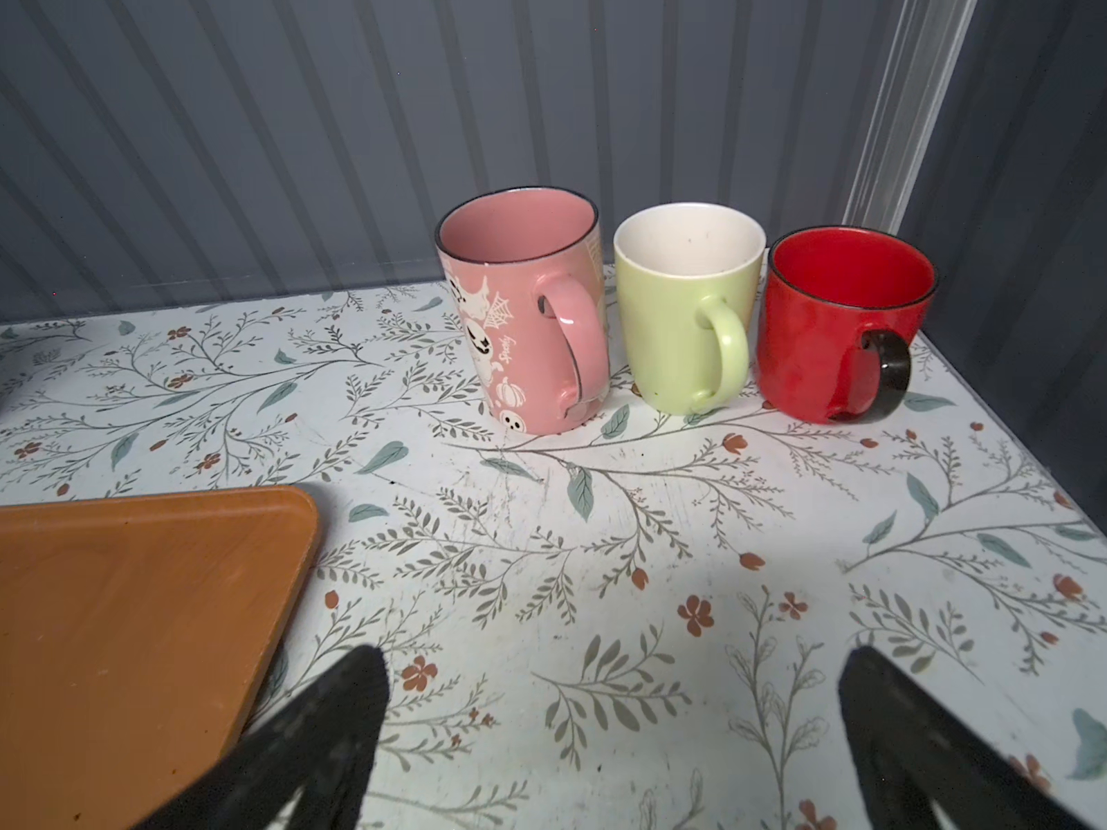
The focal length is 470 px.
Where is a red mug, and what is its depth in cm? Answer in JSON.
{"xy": [867, 321], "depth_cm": 23.3}
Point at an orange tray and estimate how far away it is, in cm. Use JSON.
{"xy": [134, 597], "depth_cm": 23.5}
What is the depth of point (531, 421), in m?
0.28
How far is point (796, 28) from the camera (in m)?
0.37
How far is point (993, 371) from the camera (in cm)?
34.9
